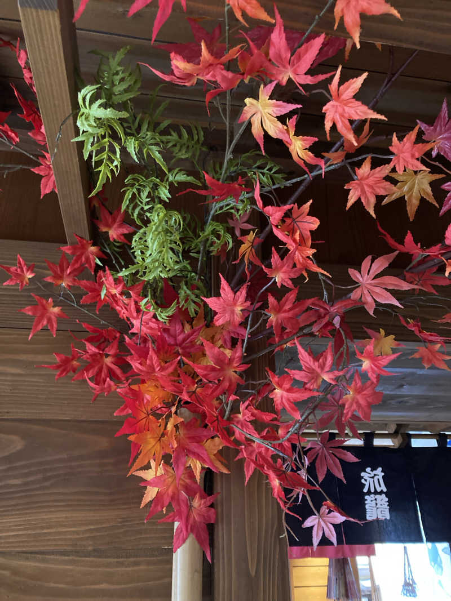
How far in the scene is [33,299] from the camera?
123cm

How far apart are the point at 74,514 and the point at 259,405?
48 cm

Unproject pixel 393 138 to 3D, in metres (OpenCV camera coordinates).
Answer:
(0.25, -0.24, 0.71)

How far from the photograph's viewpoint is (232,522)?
1.05 metres

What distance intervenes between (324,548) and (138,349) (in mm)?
3559

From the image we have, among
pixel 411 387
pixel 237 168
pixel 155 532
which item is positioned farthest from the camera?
pixel 411 387

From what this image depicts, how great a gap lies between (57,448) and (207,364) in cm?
48

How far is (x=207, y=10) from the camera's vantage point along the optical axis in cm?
57

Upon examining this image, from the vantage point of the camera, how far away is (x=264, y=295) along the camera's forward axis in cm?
110

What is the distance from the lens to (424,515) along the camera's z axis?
145 inches

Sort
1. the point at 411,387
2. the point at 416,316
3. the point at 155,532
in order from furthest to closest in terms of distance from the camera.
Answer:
1. the point at 411,387
2. the point at 416,316
3. the point at 155,532

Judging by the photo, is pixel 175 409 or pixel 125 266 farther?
pixel 125 266

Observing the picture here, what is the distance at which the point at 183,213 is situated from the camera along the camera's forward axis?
0.98 m

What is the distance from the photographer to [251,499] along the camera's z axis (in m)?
1.07

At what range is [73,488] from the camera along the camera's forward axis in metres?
1.09

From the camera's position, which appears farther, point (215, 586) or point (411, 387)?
point (411, 387)

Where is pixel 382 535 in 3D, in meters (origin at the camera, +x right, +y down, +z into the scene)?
(1.19, 1.78, 3.64)

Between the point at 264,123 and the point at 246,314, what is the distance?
35 centimetres

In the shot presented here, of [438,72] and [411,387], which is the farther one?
[411,387]

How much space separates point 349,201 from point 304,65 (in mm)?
240

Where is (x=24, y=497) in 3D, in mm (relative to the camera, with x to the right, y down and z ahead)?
(-444, 436, 1067)

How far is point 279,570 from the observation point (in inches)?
40.4

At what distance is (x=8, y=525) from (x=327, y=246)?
111 centimetres
